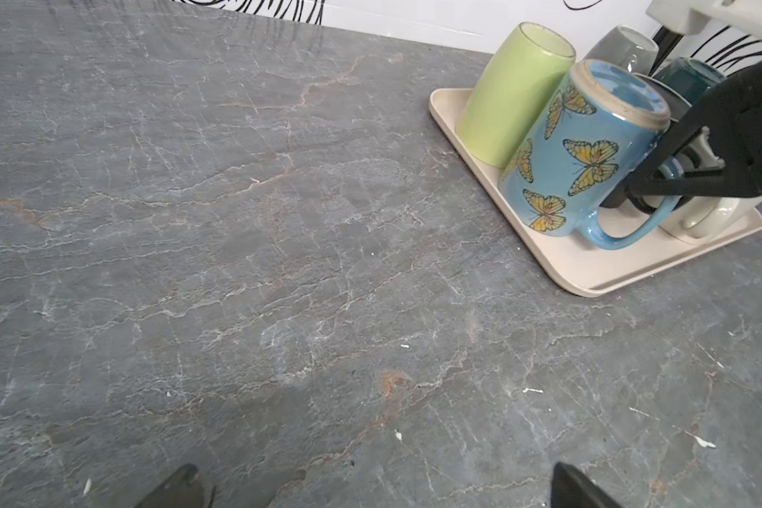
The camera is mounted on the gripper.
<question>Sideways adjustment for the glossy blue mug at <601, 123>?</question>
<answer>Right by 16.4 centimetres.</answer>
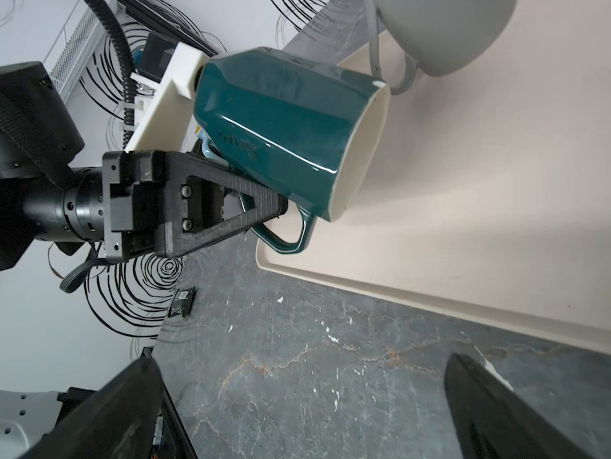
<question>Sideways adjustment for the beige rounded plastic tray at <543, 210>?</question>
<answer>Right by 12.9 centimetres.</answer>
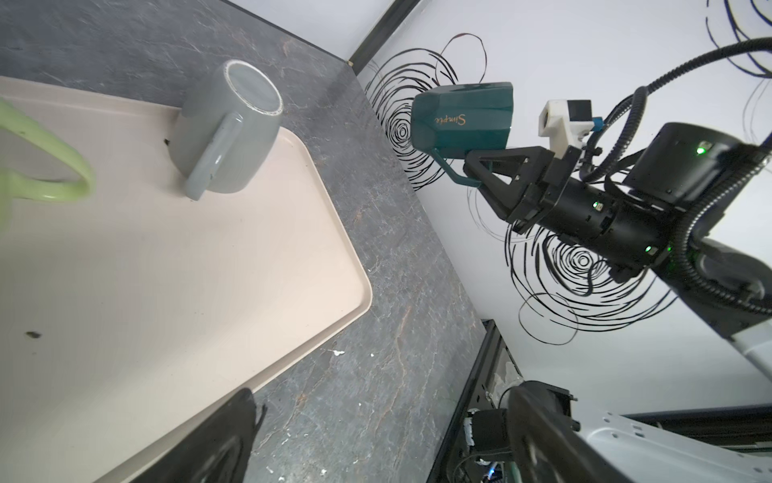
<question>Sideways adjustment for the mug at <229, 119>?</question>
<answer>Left by 12.7 centimetres.</answer>
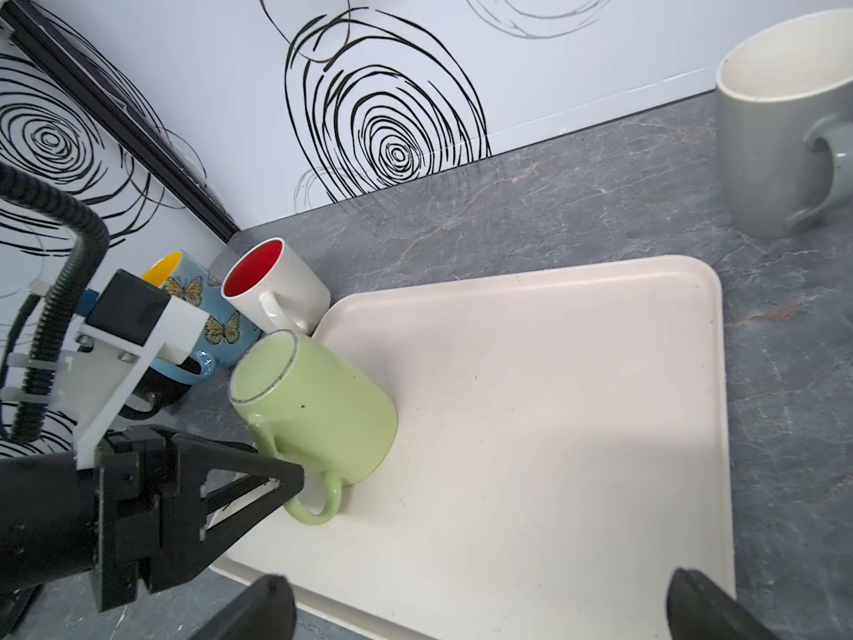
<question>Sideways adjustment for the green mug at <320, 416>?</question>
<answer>Left by 11.1 centimetres.</answer>
